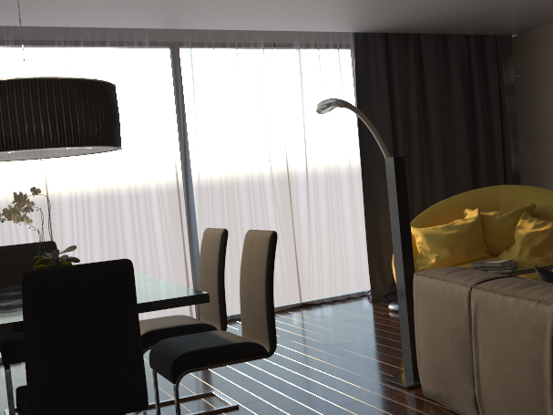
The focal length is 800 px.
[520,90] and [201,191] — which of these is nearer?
[201,191]

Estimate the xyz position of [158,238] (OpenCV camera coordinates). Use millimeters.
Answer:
(-1006, 264, 6922)

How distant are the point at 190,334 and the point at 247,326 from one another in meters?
0.44

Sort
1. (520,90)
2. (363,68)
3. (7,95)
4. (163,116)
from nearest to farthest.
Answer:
(7,95) → (163,116) → (363,68) → (520,90)

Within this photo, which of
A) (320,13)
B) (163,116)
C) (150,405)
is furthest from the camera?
(163,116)

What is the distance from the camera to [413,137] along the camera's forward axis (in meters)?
7.77

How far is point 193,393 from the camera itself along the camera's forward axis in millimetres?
4754

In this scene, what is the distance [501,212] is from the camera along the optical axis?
6.19 m

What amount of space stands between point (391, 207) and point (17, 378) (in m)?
2.98

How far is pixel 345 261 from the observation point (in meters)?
7.84

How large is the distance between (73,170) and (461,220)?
10.4 feet

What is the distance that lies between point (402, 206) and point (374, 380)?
1.03 m

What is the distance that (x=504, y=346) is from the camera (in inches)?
124

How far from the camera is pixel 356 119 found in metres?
7.92

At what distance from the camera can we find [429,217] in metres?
6.55

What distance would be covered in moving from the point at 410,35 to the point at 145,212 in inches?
121

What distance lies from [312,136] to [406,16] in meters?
1.49

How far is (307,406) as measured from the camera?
4224 mm

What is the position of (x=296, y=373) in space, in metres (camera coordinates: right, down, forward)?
(0.13, 1.03, 4.98)

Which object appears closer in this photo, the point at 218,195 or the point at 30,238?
the point at 30,238

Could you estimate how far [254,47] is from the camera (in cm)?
735

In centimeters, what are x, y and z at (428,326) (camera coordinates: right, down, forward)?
(75, 58, 389)
